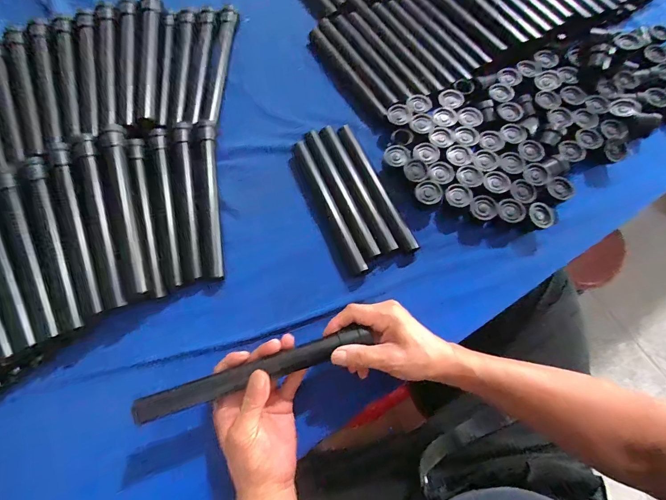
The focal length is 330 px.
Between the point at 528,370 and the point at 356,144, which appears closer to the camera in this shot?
the point at 528,370

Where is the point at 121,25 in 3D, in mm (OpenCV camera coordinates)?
(-338, -359, 524)

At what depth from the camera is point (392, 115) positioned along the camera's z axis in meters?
0.499

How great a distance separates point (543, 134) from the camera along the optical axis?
48.0 cm

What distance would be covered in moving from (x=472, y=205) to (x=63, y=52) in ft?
2.184

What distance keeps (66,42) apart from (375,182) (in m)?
0.537

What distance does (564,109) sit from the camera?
476mm

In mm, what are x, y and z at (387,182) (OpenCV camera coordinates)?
(78, -95, 467)

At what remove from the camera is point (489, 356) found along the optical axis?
365 mm

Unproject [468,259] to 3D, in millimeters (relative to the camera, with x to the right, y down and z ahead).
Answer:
(186, 14, 451)

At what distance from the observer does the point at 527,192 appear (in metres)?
0.441

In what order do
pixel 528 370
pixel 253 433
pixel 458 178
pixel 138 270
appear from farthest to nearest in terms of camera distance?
pixel 458 178
pixel 138 270
pixel 528 370
pixel 253 433

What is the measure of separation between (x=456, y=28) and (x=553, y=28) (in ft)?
0.478

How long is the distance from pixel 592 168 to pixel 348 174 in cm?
35.3

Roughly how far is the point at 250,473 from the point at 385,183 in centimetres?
37.7

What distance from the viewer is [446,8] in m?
0.562

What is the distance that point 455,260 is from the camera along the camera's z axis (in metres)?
0.456

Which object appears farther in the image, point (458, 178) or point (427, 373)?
point (458, 178)

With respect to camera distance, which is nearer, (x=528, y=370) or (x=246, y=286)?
(x=528, y=370)

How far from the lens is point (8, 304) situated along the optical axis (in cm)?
38.6

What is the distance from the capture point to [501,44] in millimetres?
517

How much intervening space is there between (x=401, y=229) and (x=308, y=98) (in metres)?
0.273

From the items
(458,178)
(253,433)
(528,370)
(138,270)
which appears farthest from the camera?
(458,178)
